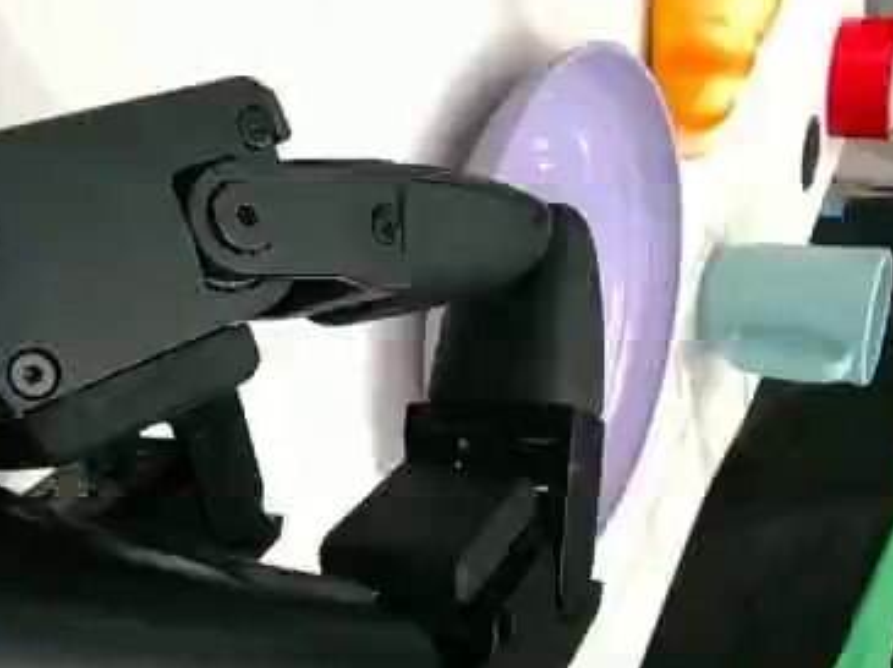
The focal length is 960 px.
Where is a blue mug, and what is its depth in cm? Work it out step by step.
Location: (798, 311)
Edges: (789, 380), (795, 245)
Span in the image = √((795 - 789)² + (380 - 245)²) = 135 px
Physical span ≈ 7.9 cm
Distance = focal length · physical span / span in the image = 960 · 7.9 / 135 = 56.2 cm
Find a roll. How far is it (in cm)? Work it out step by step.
Location: (718, 15)
Edges: (647, 25), (766, 37)
Span in the image = √((766 - 647)² + (37 - 25)²) = 120 px
Physical span ≈ 5.3 cm
Distance = focal length · physical span / span in the image = 960 · 5.3 / 120 = 42.4 cm
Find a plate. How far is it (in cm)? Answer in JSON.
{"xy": [634, 174], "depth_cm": 40.2}
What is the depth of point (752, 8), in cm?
40.6
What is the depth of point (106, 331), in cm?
7.7
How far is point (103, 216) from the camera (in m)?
0.08
